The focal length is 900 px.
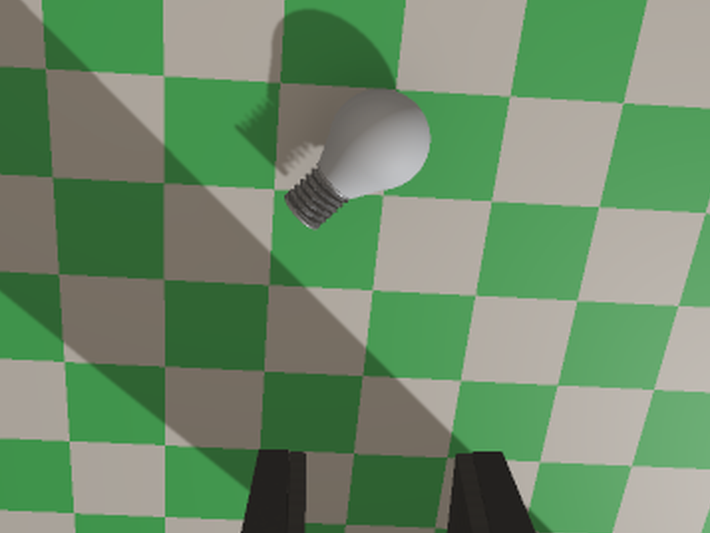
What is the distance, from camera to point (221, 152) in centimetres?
22.2

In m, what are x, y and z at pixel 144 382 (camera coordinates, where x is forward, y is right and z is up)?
(0.254, -0.060, -0.033)

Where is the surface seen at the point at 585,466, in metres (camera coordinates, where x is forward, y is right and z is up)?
(0.278, 0.069, -0.060)

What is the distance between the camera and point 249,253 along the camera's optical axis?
23.6 centimetres

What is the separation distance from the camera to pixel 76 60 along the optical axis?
8.23 inches

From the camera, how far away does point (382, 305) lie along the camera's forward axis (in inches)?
9.70

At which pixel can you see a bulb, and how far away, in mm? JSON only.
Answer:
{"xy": [362, 154], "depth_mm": 201}

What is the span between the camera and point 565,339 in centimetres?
25.5

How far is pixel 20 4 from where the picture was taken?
0.662 ft

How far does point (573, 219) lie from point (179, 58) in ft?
0.356

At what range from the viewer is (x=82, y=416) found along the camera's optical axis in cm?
25.8

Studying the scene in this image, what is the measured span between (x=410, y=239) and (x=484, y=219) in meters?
0.020

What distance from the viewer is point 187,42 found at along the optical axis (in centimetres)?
20.9
